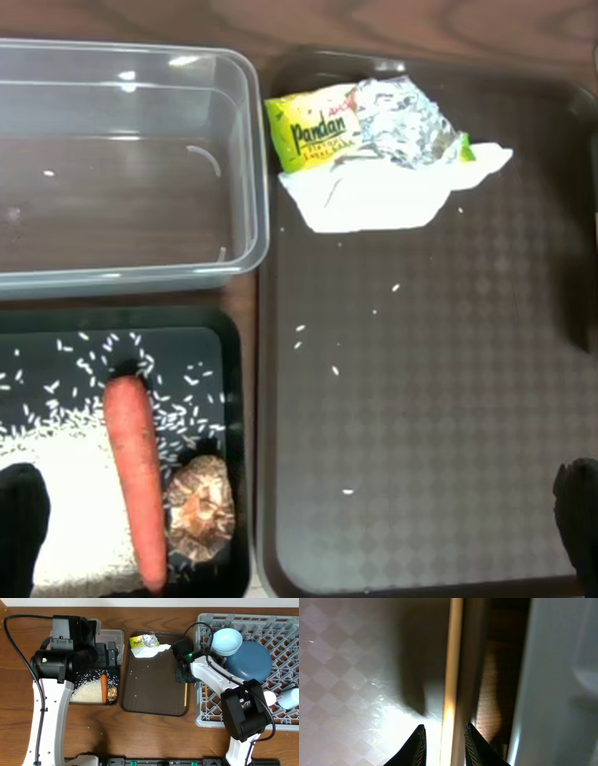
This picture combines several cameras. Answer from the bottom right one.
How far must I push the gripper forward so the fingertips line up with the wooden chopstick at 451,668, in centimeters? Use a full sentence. The remaining forward travel before the fingers are even with the wooden chopstick at 451,668 is 2.4 cm.
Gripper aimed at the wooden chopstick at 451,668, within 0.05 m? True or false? True.
